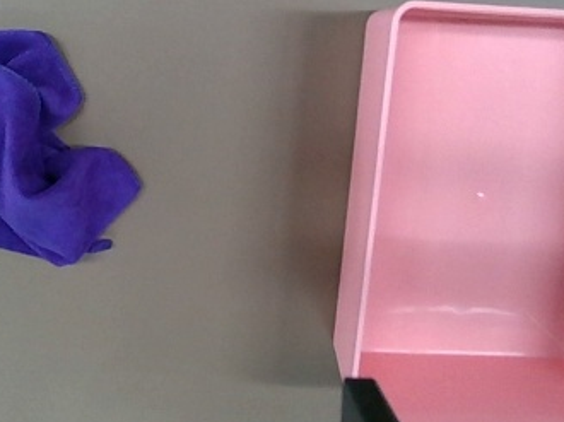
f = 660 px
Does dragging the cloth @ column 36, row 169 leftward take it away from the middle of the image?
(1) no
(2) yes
(2) yes
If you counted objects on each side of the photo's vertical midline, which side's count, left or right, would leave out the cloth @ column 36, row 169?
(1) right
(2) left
(1) right
